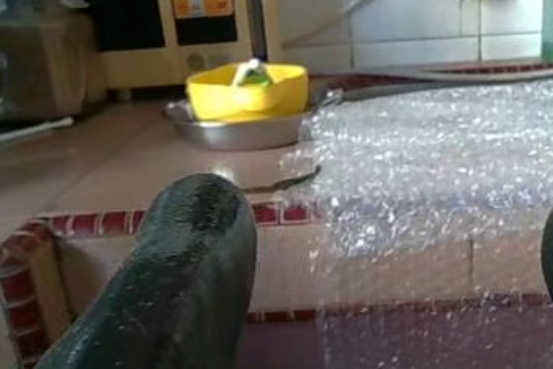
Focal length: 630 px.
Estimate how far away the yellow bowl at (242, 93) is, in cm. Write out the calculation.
True size ≈ 10.4 cm
Endpoints: (188, 93), (308, 93)
Apparent size = 308 - 188 = 120 px
Distance = focal length * true size / apparent size = 630 * 10.4 / 120 = 54.6 cm
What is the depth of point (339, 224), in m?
0.405
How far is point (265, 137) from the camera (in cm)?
53.7
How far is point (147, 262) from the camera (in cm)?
7.3
